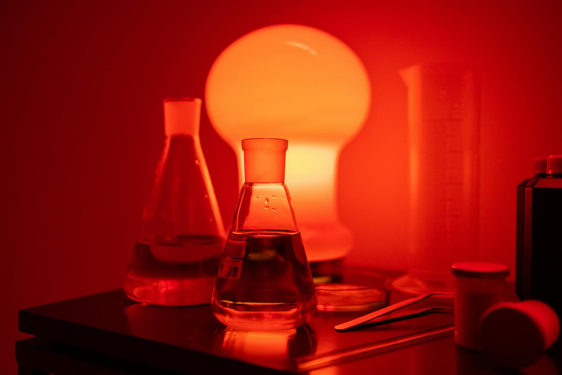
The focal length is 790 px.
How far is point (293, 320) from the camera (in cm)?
48.0
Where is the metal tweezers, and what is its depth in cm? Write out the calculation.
Position in the image: (394, 316)
Edges: (334, 327), (452, 296)
Apparent size = sqrt((452 - 334)^2 + (327 - 296)^2) = 122 px
Real size: about 7.9 cm
Distance = focal length * real size / apparent size = 790 * 7.9 / 122 = 51.2 cm
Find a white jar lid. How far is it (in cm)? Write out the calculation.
Position in the image: (480, 270)
Edges: (450, 269), (508, 271)
Apparent size = sqrt((508 - 450)^2 + (271 - 269)^2) = 58 px
Real size: about 3.4 cm
Distance = focal length * real size / apparent size = 790 * 3.4 / 58 = 46.3 cm
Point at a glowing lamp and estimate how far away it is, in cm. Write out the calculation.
Position in the image: (294, 112)
Edges: (266, 28), (340, 257)
Apparent size = sqrt((340 - 266)^2 + (257 - 28)^2) = 241 px
Real size: about 18.7 cm
Distance = focal length * real size / apparent size = 790 * 18.7 / 241 = 61.3 cm
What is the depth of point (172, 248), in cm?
55.5
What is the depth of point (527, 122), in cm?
62.8
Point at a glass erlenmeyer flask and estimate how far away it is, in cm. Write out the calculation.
Position in the image: (178, 219)
Edges: (171, 305), (188, 97)
Apparent size = sqrt((188 - 171)^2 + (305 - 97)^2) = 209 px
Real size: about 15.5 cm
Distance = focal length * real size / apparent size = 790 * 15.5 / 209 = 58.6 cm
